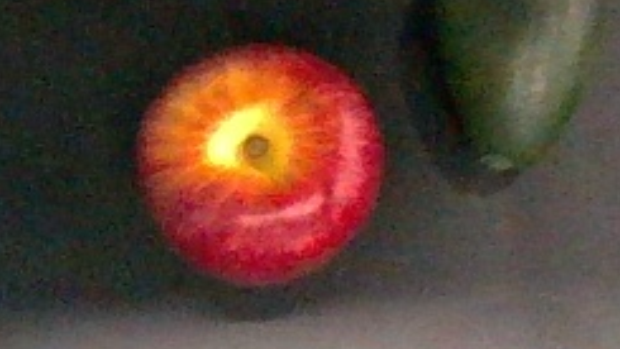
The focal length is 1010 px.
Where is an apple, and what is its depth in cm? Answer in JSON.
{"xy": [259, 142], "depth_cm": 29.4}
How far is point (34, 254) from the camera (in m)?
0.332
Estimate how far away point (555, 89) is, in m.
0.312
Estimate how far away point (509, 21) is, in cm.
31.6
